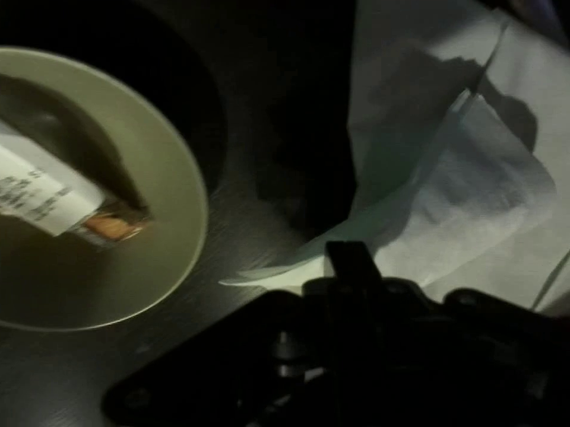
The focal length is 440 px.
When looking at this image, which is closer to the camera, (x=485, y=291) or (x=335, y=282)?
(x=335, y=282)

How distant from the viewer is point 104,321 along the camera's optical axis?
0.840ft

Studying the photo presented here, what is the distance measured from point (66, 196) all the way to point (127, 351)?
0.621ft

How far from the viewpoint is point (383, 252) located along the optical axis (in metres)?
0.197

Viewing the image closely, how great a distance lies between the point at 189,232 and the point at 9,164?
96 millimetres

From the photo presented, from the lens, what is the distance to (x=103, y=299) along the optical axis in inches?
10.34

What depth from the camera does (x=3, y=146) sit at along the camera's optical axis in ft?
0.641

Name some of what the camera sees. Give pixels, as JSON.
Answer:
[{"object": "tissue", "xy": [457, 201]}]

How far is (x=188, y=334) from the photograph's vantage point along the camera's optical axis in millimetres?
366

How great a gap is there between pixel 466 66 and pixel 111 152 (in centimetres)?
22.5

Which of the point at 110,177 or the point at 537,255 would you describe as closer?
the point at 110,177

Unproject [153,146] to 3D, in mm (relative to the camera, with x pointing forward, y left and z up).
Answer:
(239, 73, 37)

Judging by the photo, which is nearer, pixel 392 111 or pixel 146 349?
pixel 392 111

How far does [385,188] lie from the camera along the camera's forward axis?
298 millimetres

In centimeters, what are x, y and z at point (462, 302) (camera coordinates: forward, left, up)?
(12.1, -4.9, -2.4)

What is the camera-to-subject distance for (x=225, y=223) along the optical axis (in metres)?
0.316

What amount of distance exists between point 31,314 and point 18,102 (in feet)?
0.399

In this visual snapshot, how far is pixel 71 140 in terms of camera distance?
25.2cm
